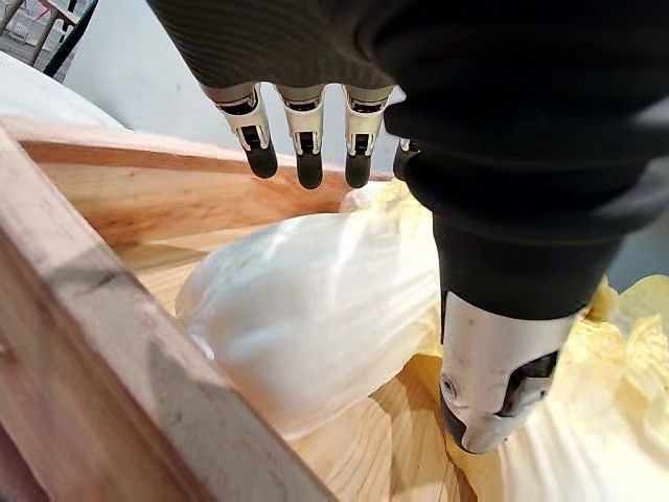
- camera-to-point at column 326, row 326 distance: 12.6 centimetres
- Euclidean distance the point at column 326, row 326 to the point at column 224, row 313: 3.9 centimetres
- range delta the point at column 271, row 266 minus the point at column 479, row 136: 8.0 centimetres
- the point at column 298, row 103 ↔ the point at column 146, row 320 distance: 10.3 centimetres
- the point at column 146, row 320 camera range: 8.2 centimetres
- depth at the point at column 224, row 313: 11.8 centimetres
